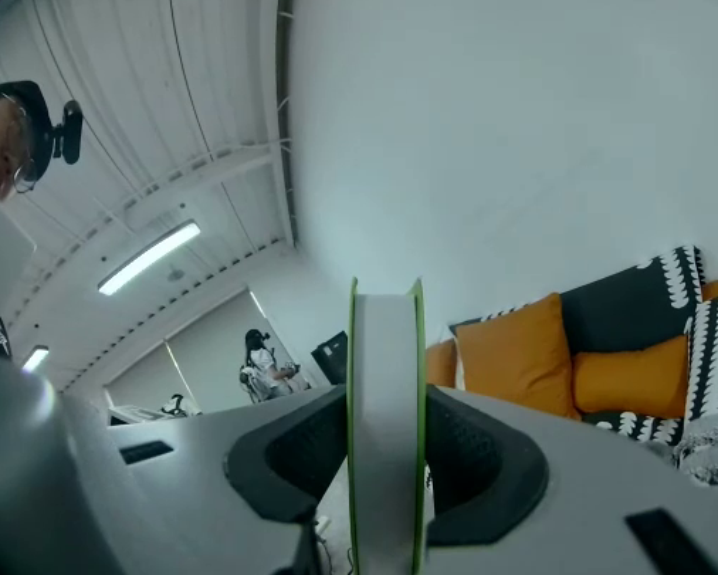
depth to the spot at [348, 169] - 1.07 meters
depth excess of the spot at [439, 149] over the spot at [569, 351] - 0.16 meters
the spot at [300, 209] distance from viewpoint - 2.07 meters
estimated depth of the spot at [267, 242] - 3.25 meters
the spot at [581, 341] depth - 0.41 meters
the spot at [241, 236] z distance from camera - 2.83 meters
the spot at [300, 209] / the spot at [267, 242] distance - 1.46 meters
